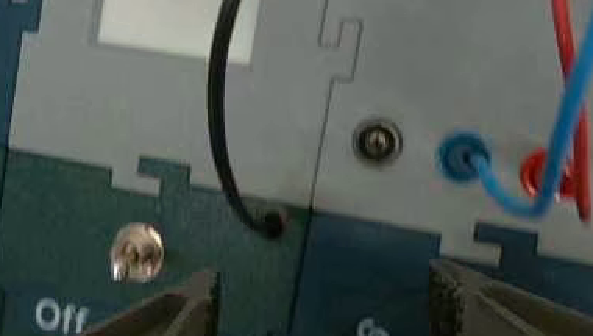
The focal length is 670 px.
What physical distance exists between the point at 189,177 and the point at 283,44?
48 millimetres

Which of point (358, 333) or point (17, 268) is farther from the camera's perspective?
point (17, 268)

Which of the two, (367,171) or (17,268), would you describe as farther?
(17,268)

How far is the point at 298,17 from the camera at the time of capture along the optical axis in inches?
7.35

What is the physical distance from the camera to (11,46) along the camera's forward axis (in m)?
0.206

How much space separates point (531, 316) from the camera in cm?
10.7

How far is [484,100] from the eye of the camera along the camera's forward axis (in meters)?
0.177

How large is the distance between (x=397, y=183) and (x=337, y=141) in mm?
20

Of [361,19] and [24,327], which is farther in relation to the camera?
[24,327]

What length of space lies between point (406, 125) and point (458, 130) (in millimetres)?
14

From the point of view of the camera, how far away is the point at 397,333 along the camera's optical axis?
185 mm

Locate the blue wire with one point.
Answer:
(571, 102)

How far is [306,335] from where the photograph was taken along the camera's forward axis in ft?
0.624

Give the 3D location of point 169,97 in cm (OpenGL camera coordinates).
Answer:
(-3.8, 2.1, -19.6)

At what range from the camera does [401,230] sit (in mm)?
183

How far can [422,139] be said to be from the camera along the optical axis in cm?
18.1

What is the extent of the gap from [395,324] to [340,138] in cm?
5.4

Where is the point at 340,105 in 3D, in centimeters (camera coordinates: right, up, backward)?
(1.2, 1.7, -18.5)
